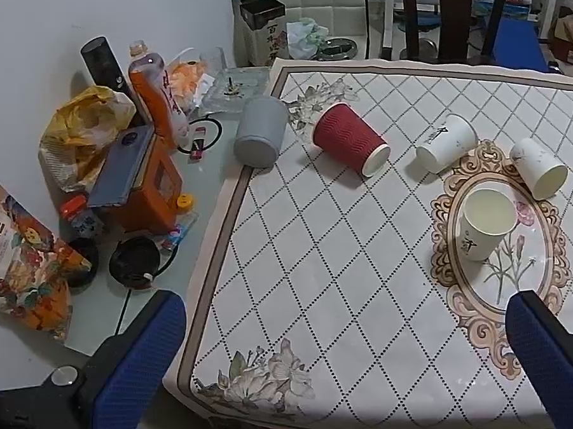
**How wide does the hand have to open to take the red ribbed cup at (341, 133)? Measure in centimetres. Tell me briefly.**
About 7.4 cm, judging by the image.

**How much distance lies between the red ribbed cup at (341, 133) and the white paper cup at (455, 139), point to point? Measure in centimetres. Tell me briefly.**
The distance is about 17.8 cm.

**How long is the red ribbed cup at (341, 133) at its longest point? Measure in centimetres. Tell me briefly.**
Estimated 12.3 cm.

